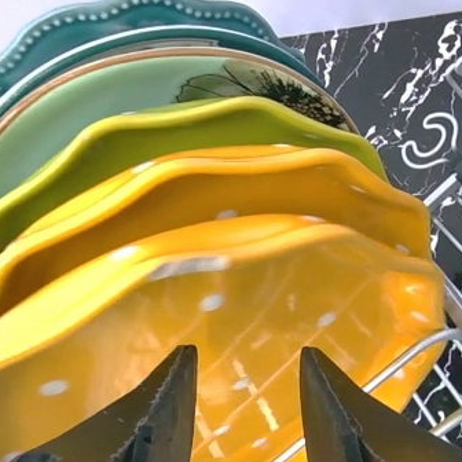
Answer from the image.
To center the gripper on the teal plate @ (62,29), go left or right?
Left, that's it.

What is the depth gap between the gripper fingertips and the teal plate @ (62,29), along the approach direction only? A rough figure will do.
Still 5 in.

